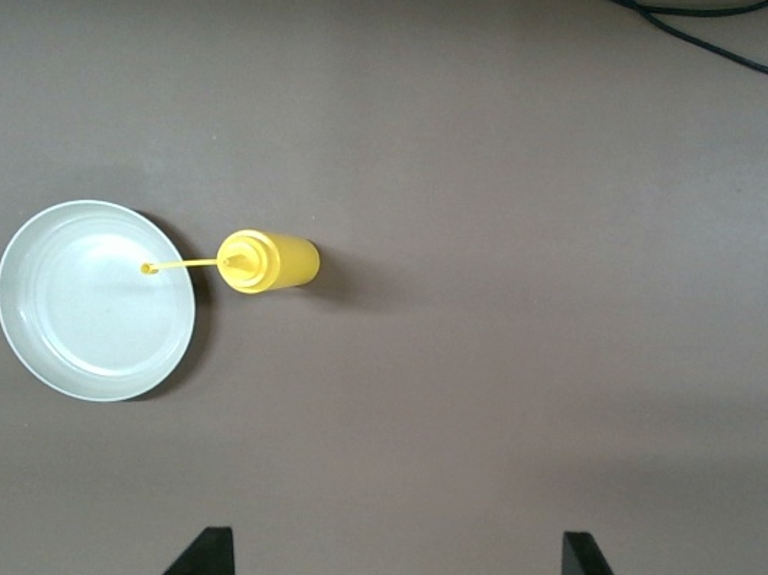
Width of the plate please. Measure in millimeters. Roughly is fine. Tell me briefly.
199 mm, roughly.
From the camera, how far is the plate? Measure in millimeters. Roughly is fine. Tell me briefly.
Around 569 mm.
